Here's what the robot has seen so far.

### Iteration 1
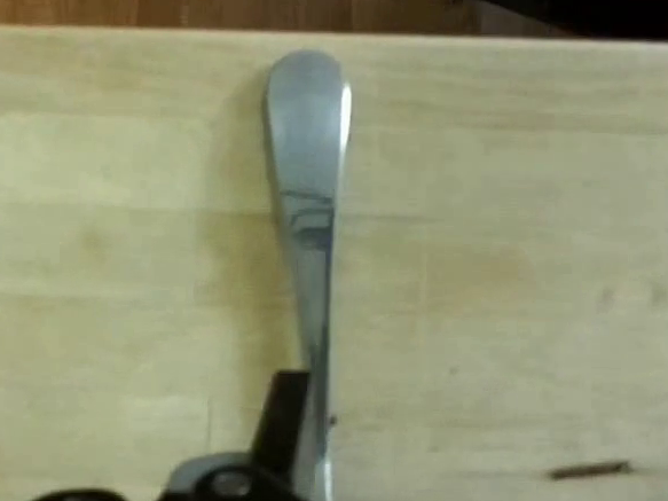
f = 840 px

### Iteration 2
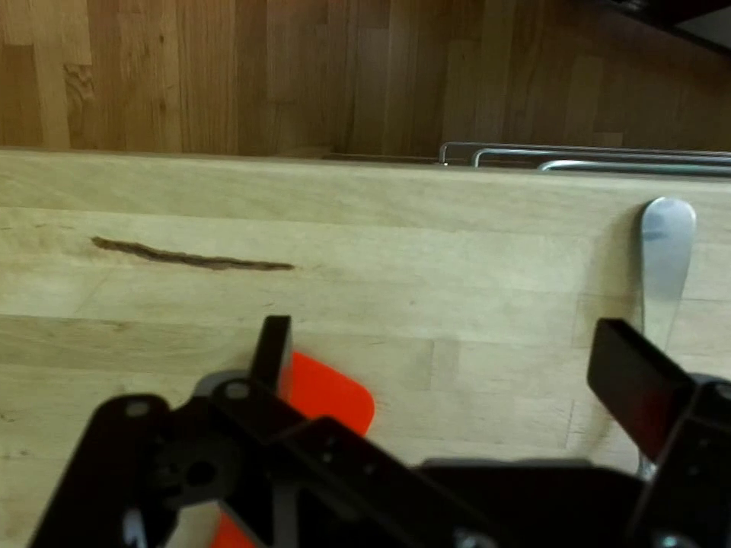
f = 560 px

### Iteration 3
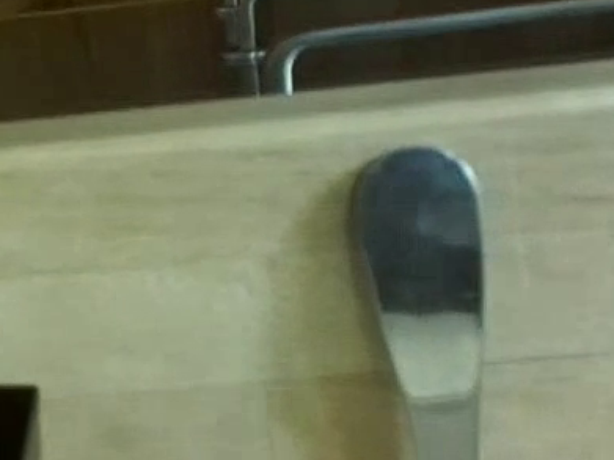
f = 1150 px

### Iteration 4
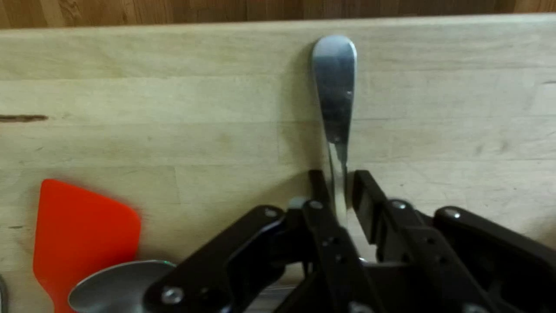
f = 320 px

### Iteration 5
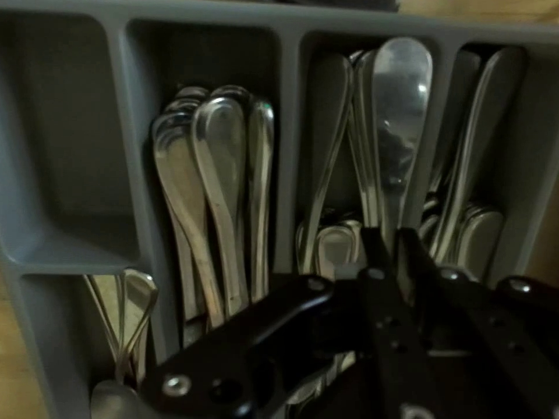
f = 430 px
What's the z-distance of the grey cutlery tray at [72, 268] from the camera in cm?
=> 21.2
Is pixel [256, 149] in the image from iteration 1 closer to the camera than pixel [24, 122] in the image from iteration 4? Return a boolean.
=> false
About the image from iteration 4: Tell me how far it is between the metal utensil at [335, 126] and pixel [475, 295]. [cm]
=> 9.5
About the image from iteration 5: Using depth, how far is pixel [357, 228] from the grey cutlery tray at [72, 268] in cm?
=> 14.4
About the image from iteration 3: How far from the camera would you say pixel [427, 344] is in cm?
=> 19.7
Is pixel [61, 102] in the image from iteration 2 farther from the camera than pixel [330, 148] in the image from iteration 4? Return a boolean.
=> true
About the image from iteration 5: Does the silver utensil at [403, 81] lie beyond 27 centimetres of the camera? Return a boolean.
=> false
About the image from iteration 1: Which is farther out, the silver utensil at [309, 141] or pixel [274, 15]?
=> pixel [274, 15]
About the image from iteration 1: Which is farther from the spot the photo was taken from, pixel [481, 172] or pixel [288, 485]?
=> pixel [481, 172]
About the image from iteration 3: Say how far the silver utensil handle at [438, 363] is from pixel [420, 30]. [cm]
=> 12.5
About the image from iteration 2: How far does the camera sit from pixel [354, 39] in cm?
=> 104.9
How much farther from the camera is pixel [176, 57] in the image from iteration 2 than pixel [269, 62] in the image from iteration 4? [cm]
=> 91.0
